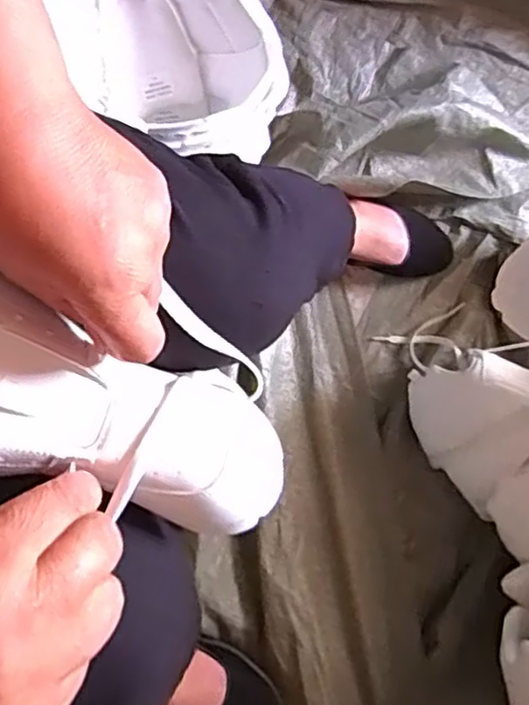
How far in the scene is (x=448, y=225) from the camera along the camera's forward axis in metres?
0.830

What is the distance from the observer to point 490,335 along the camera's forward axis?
0.835 meters

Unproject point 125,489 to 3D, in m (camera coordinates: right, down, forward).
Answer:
(-0.067, 0.055, 0.310)

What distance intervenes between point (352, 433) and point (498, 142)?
16.38 inches

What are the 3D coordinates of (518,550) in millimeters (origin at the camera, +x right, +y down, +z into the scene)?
(259, 183, 793)

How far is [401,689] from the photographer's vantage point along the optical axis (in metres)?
0.824

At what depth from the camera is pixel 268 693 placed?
0.802 m

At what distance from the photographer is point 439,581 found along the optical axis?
0.836m

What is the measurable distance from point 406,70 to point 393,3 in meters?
0.101

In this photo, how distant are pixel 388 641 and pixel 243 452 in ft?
1.807

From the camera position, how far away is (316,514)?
813 millimetres

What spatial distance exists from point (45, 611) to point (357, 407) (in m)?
0.609

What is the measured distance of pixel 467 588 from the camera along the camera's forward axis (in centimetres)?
83.2

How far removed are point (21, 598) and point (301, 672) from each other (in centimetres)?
61.3

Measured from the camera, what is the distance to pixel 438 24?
32.14 inches

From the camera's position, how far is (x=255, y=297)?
344 millimetres

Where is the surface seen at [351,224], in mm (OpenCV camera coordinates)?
(88, -148, 674)

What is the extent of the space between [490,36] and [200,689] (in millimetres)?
851
